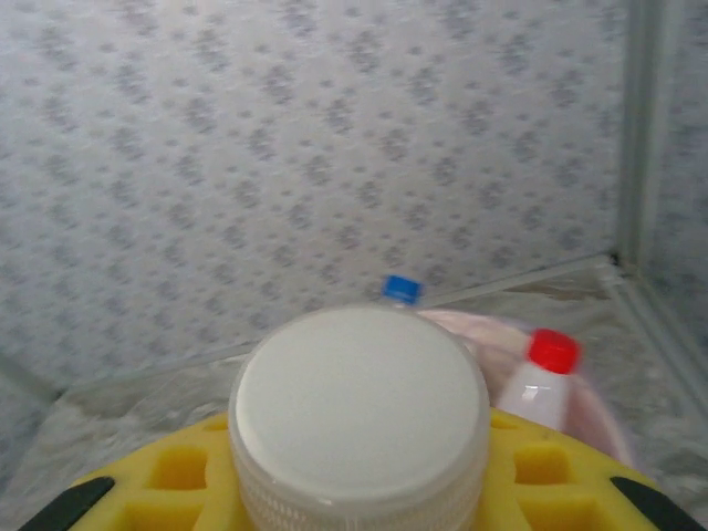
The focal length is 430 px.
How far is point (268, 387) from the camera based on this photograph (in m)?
0.069

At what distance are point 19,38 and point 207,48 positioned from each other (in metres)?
0.219

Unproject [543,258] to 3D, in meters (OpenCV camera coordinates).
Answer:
(0.323, -0.013, 0.739)

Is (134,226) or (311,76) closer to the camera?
(311,76)

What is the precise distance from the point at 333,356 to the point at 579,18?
58.5 cm

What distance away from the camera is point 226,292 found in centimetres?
78.2

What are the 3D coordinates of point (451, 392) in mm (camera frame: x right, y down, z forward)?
(15, 20, 68)

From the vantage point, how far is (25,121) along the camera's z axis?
0.571 meters

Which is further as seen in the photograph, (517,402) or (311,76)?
(311,76)

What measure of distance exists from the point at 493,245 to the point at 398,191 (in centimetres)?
19.5

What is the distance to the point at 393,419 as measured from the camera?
0.209 feet

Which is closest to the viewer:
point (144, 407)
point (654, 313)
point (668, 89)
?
point (668, 89)

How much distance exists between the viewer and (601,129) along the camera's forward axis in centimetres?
58.9

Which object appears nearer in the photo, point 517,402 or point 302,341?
point 302,341

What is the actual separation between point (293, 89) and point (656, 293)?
619 millimetres

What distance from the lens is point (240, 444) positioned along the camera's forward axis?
6.2cm

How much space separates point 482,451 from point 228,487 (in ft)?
0.124

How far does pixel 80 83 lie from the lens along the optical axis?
540mm

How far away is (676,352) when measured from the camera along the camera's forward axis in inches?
23.19

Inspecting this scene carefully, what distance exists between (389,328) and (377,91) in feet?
1.730

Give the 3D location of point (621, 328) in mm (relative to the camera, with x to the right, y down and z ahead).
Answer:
(377, 88, 608)

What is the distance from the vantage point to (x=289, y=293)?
78.6 centimetres

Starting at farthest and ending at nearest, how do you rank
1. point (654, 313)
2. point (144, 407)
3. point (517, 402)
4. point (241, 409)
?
point (144, 407)
point (654, 313)
point (517, 402)
point (241, 409)
